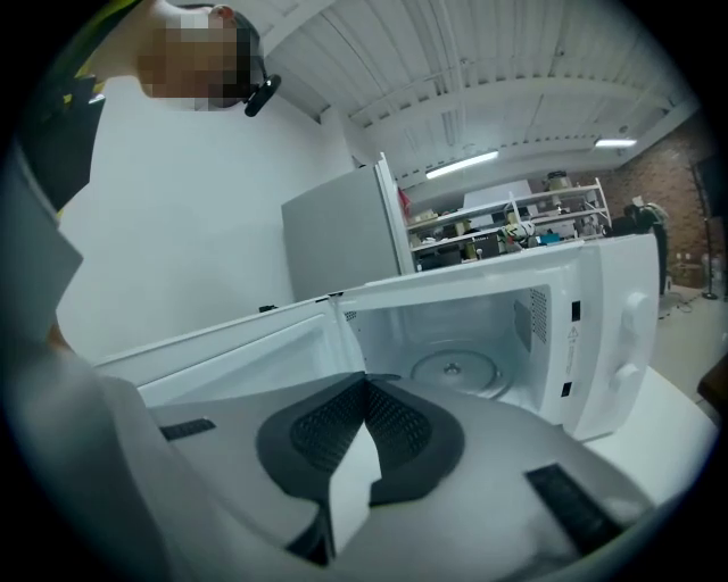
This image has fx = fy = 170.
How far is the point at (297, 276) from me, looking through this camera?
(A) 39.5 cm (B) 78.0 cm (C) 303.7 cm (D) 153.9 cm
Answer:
B
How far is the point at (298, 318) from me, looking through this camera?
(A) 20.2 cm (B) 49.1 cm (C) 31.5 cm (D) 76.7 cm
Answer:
A
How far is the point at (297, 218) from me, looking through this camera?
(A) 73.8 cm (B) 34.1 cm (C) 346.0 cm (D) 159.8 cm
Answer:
A
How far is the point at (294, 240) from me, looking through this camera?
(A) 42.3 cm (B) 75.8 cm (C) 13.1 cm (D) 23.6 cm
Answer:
B
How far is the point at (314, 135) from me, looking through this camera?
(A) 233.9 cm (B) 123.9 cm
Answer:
B
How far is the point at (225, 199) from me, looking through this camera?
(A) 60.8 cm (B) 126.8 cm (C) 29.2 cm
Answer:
A
